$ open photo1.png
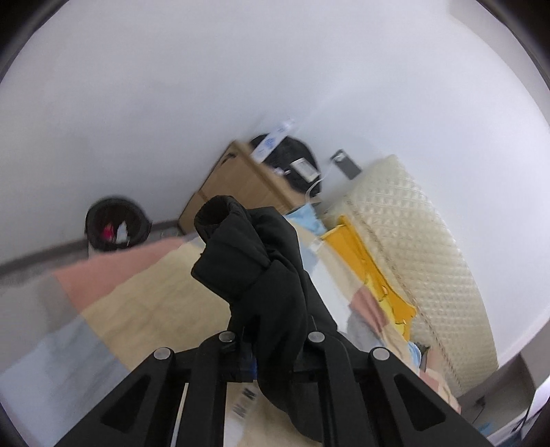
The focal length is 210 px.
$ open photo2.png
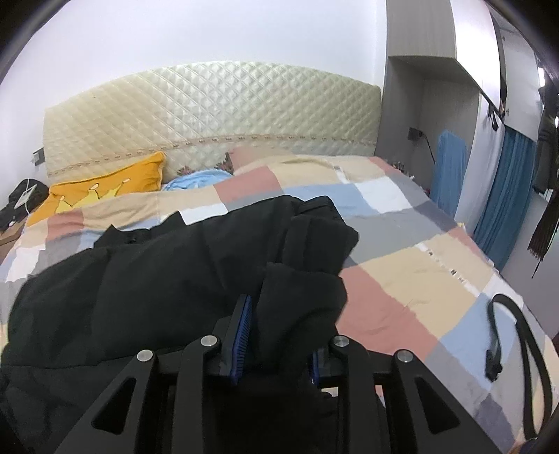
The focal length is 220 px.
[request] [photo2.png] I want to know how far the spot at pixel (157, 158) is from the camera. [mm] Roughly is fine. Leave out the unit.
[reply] 694
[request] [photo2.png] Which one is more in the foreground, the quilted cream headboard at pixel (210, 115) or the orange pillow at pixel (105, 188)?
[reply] orange pillow
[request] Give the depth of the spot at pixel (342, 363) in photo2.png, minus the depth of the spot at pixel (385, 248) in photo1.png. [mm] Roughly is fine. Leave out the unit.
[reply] -845
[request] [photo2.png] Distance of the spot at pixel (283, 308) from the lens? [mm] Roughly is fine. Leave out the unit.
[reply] 99
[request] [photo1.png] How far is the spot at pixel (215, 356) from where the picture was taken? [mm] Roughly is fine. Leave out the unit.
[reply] 65
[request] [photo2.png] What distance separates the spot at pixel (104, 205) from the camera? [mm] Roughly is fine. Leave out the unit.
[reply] 466
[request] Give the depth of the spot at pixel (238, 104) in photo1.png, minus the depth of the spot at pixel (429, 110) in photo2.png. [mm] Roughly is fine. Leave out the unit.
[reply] -238
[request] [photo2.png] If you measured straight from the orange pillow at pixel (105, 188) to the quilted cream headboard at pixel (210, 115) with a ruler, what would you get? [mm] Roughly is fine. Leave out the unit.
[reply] 494
